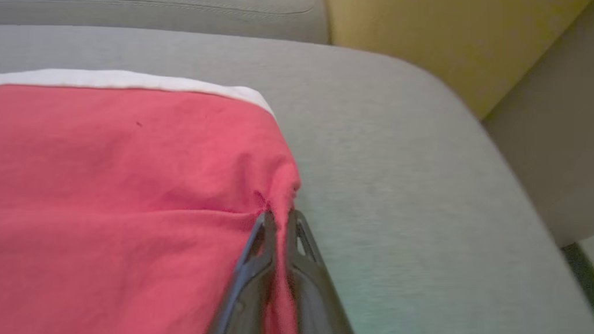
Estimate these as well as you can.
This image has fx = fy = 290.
Prompt: What depth does the camera see pixel (220, 18) at?
Response: Roughly 0.414 m

Prompt: Would you say pixel (262, 4) sits under 0.2 m away from the camera?
Response: Nope

Prompt: Which is more close to camera, pixel (268, 141) or pixel (71, 33)?
Response: Pixel (268, 141)

Prompt: From the camera, how far is pixel (557, 141)?
Response: Roughly 0.446 m

Prompt: Please tell me the depth of pixel (1, 86) as seen from the camera.
Response: Roughly 0.183 m

Prompt: Looking at this photo, what's the depth of pixel (85, 127)?
Response: Roughly 0.165 m

